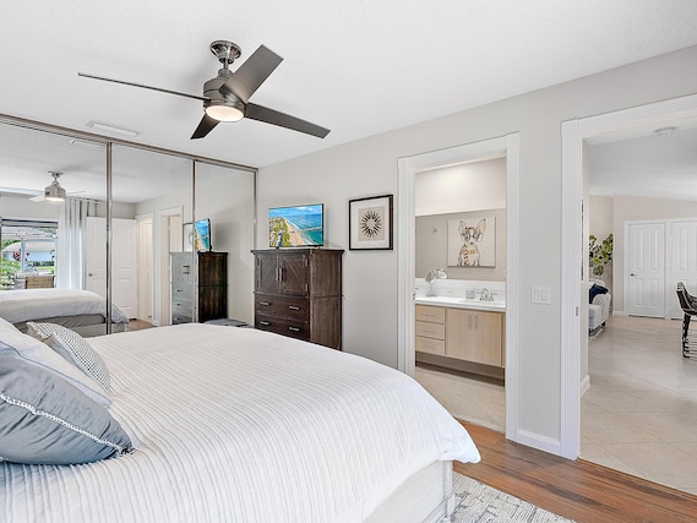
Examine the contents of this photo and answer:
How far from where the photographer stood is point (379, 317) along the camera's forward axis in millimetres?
3750

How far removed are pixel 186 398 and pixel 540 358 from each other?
2.35 metres

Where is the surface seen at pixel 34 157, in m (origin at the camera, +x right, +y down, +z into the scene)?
(-2.79, -0.93, 3.28)

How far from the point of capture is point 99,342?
88.7 inches

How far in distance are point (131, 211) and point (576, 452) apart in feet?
14.3

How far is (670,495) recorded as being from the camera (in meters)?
2.15

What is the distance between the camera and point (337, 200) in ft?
13.4

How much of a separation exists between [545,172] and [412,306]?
156cm

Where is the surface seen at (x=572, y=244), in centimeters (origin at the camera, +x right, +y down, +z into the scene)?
(148, -11, 256)

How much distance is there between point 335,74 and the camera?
247cm

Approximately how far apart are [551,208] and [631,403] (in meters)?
2.12

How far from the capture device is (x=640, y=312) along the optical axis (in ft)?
27.2

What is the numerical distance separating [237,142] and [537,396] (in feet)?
11.5

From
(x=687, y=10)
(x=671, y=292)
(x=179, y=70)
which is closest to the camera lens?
(x=687, y=10)

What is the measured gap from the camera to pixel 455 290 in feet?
15.3

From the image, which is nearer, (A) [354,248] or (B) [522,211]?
(B) [522,211]

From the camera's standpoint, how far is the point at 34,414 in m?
0.87

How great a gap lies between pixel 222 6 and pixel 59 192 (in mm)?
2666

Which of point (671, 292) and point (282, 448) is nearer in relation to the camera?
point (282, 448)

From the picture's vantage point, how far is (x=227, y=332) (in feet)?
8.21

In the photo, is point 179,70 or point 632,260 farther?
point 632,260

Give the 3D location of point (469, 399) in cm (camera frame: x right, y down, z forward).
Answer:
(111, 127, 352)

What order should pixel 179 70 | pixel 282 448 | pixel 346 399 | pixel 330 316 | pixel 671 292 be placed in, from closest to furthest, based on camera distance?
pixel 282 448 → pixel 346 399 → pixel 179 70 → pixel 330 316 → pixel 671 292
